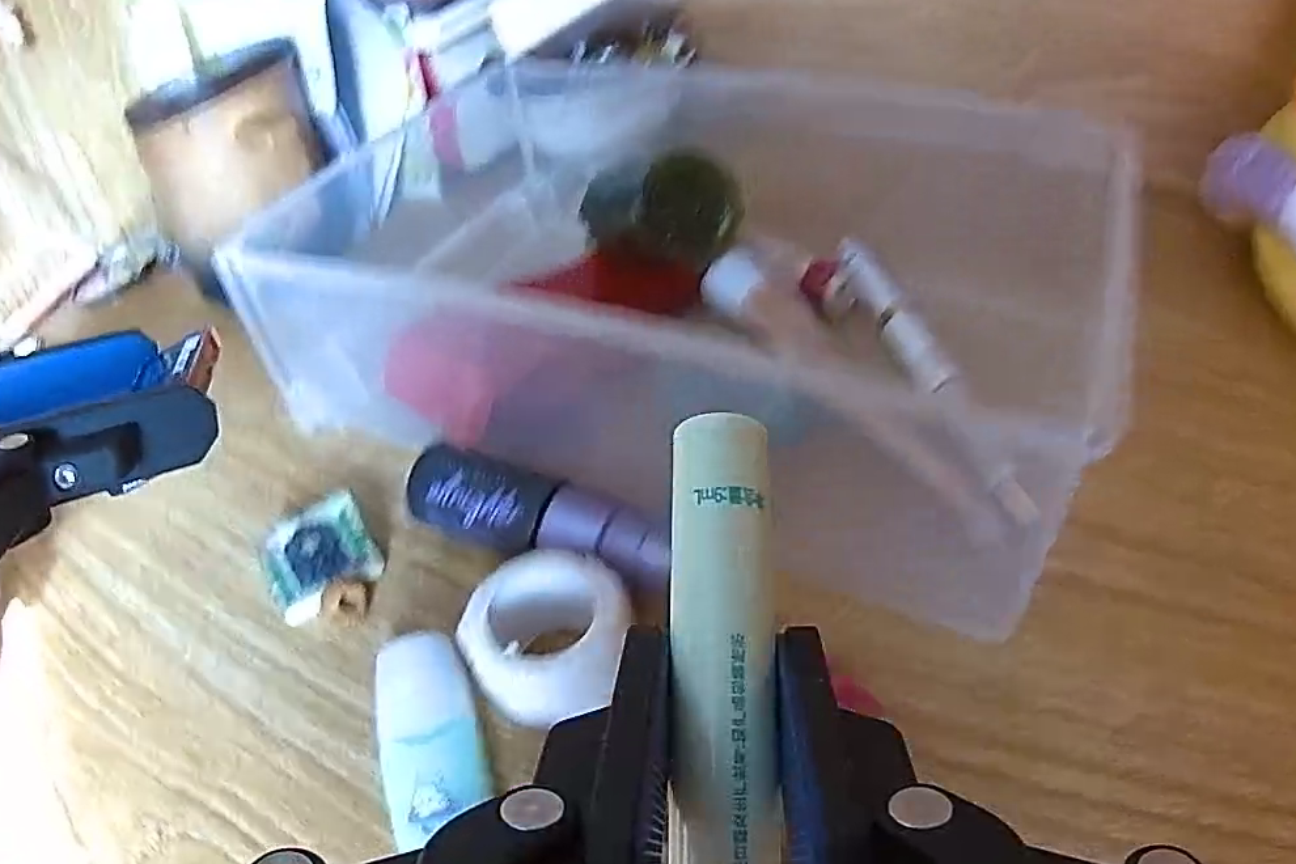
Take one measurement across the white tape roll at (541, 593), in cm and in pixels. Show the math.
Real size ≈ 4.3 cm
Edge pixels: (517, 724), (563, 551)
Size in the image = √((563 - 517)² + (724 - 551)²) = 179 px
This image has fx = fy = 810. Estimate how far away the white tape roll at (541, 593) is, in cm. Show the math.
Depth = focal length × real size / size in the image = 810 × 4.3 / 179 = 19.5 cm
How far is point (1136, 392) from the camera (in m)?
0.245
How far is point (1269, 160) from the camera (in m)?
0.204
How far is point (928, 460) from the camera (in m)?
0.153
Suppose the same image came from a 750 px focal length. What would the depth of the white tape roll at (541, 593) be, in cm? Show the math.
Depth = focal length × real size / size in the image = 750 × 4.3 / 179 = 18.0 cm
